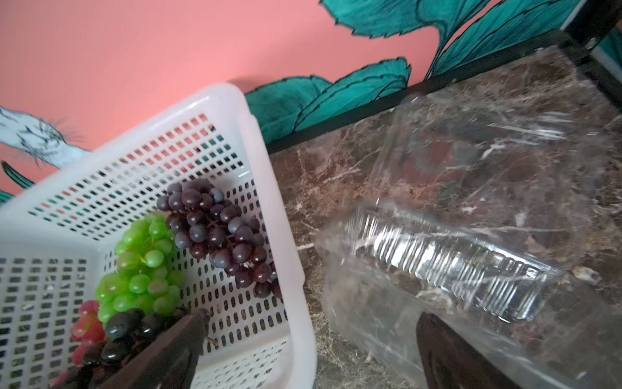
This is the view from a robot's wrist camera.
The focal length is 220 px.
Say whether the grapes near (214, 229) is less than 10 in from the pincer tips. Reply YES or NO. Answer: YES
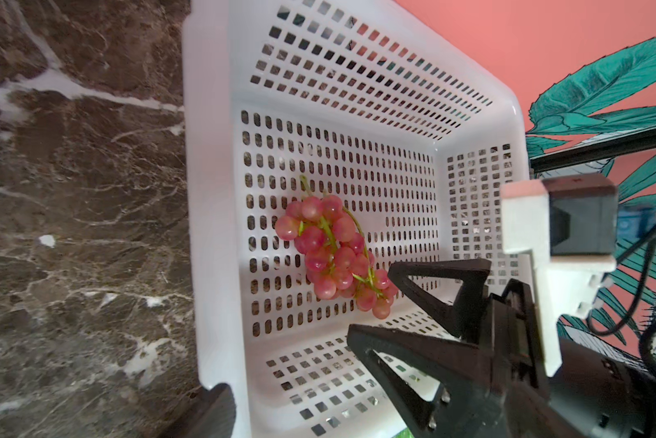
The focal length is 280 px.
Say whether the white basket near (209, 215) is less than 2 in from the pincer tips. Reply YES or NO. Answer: NO
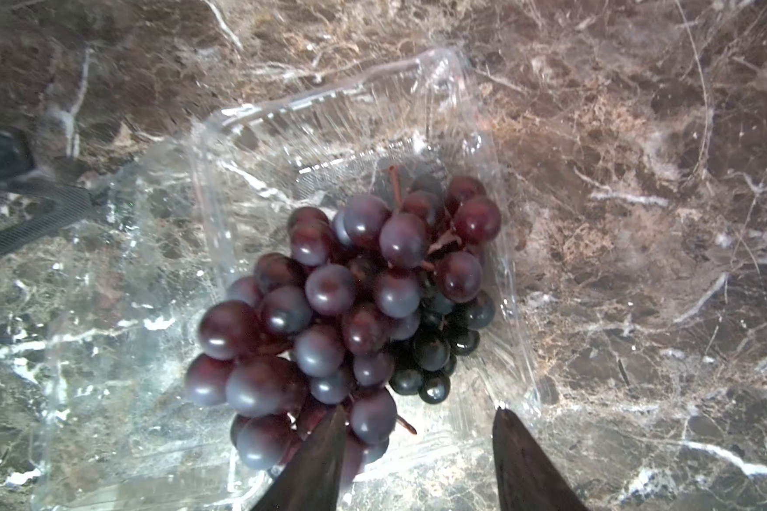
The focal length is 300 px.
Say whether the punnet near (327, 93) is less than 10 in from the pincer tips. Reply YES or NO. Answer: YES
